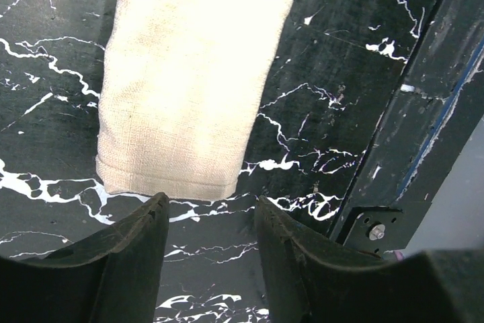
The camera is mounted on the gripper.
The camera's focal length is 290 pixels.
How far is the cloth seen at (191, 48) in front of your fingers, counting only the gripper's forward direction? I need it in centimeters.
About 4.7 centimeters along the axis.
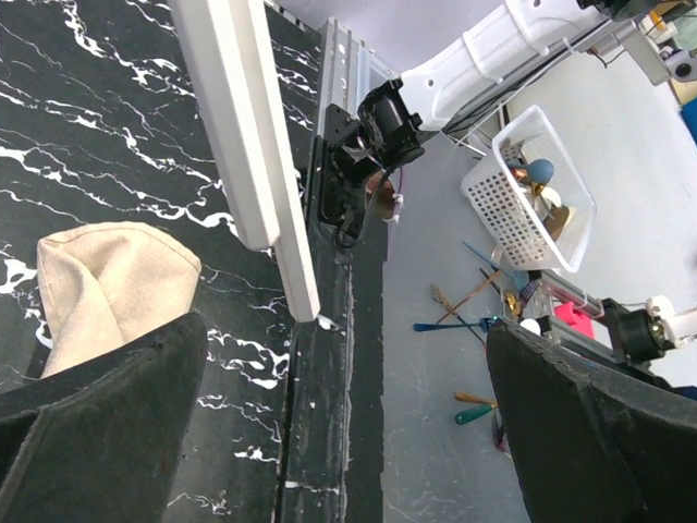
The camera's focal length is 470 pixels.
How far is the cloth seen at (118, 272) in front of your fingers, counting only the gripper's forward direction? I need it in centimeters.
About 13.4 centimeters along the axis.
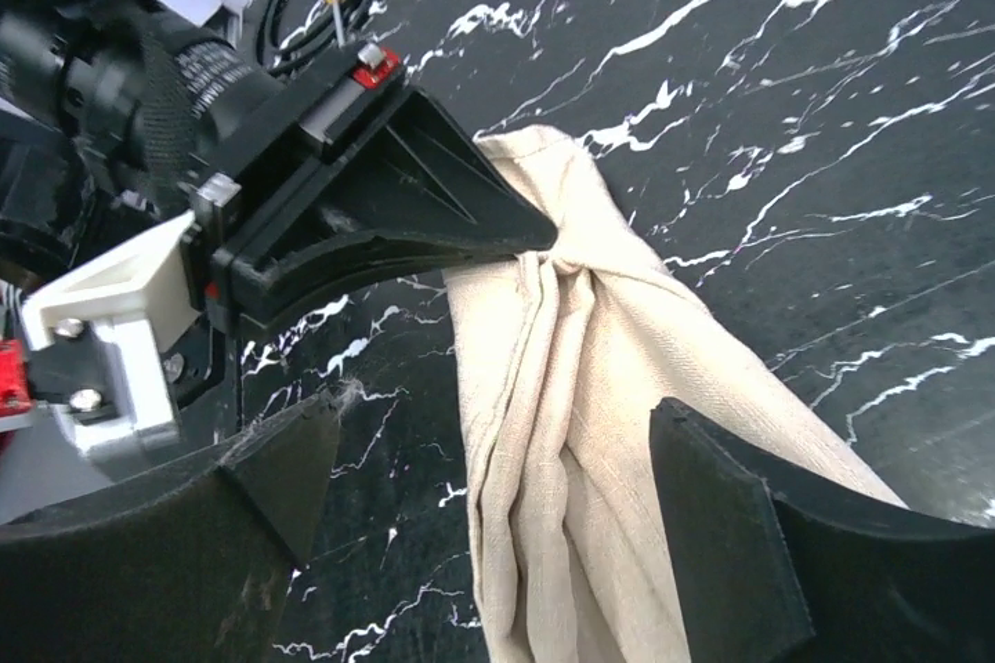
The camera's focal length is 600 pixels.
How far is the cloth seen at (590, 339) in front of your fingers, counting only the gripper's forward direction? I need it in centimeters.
About 5.7 centimeters along the axis.
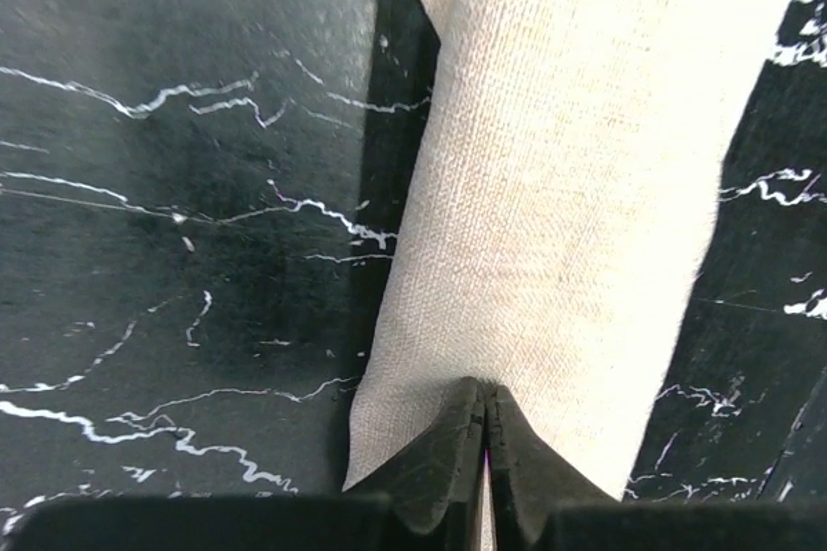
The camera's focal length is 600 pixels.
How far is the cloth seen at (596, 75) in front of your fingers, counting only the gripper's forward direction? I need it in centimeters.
About 3.0 centimeters along the axis.
